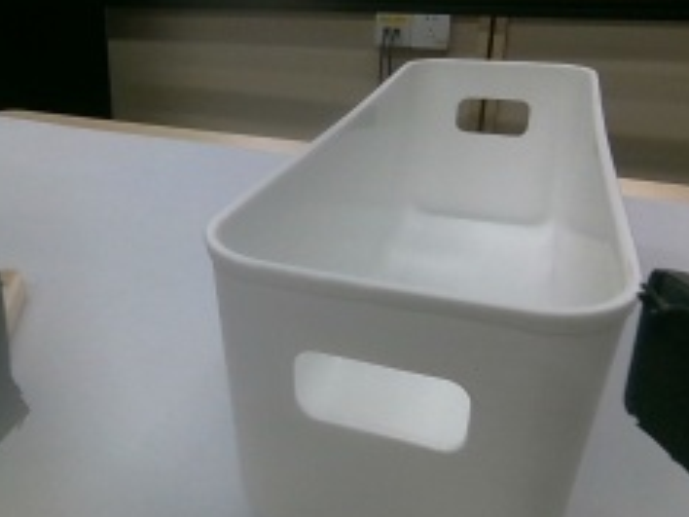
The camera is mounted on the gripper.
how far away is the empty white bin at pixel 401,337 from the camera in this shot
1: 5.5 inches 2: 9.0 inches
1
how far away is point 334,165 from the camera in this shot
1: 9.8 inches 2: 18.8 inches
1
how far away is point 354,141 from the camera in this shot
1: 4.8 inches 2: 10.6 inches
2
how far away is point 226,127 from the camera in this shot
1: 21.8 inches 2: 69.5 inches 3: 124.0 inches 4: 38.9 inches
2
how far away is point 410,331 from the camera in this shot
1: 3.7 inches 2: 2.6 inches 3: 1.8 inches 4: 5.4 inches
4
